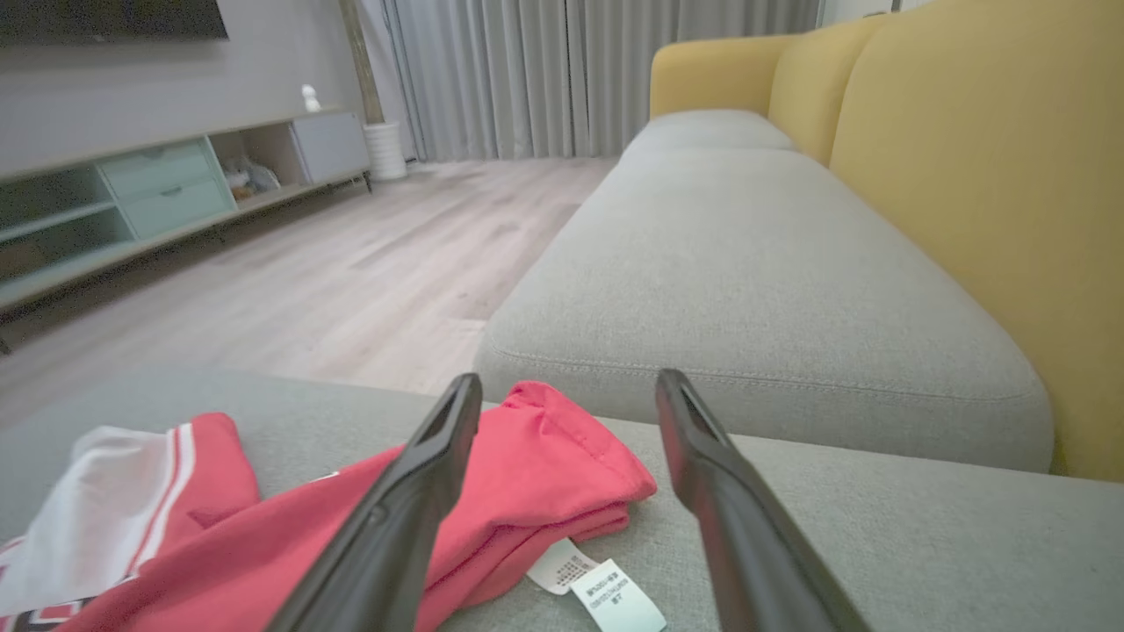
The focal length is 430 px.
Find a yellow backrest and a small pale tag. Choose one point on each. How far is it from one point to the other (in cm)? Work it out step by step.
Yellow backrest: pixel (977, 152), depth ≈ 53.6 cm
Small pale tag: pixel (564, 563), depth ≈ 20.1 cm
Offset across the image ≈ 64.3 cm
Depth offset = 53.6 - 20.1 = 33.5 cm
Distance = sqrt(offset across the image^2 + depth offset^2) = sqrt(64.3^2 + 33.5^2) = 72.5 cm
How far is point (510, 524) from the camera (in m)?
0.188
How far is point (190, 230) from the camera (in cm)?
174.2
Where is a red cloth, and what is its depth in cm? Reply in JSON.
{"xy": [556, 477], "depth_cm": 21.4}
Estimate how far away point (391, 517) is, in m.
0.070
